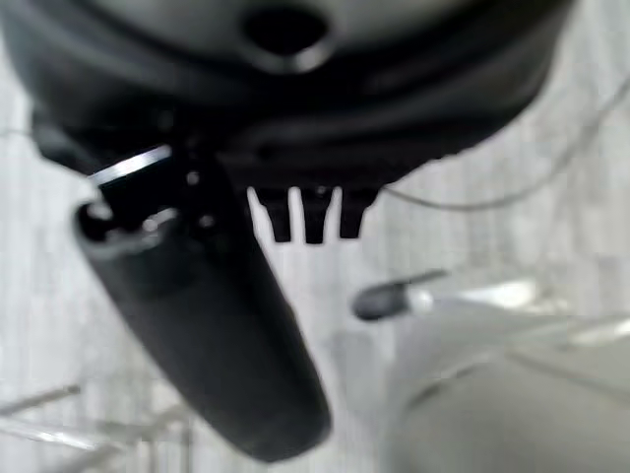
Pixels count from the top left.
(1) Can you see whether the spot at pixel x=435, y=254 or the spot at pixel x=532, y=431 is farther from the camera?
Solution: the spot at pixel x=435, y=254
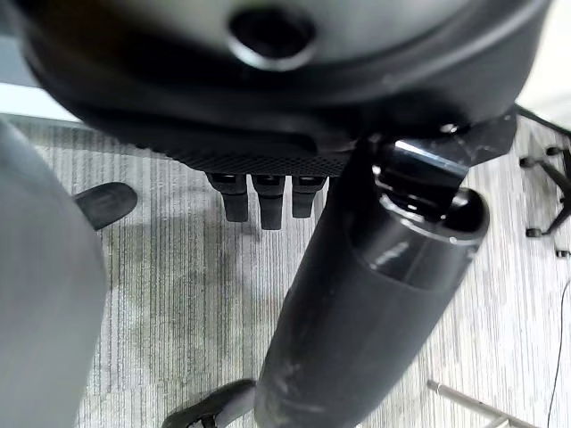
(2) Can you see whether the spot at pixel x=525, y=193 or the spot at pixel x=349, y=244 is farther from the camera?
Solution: the spot at pixel x=525, y=193
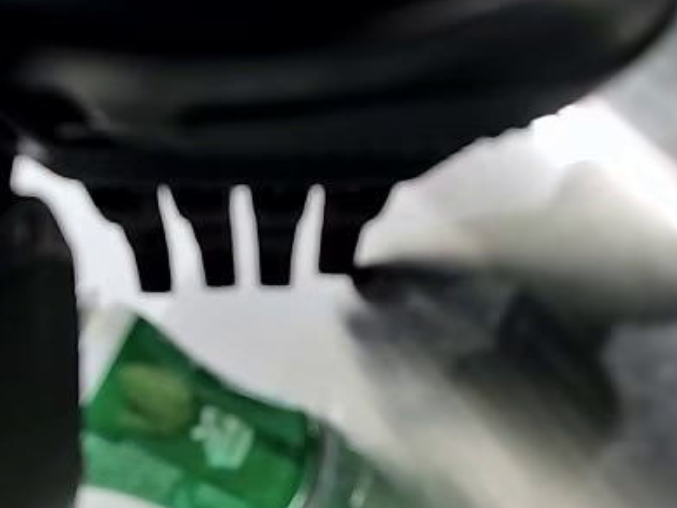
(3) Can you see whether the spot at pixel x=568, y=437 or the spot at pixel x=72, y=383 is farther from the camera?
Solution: the spot at pixel x=568, y=437
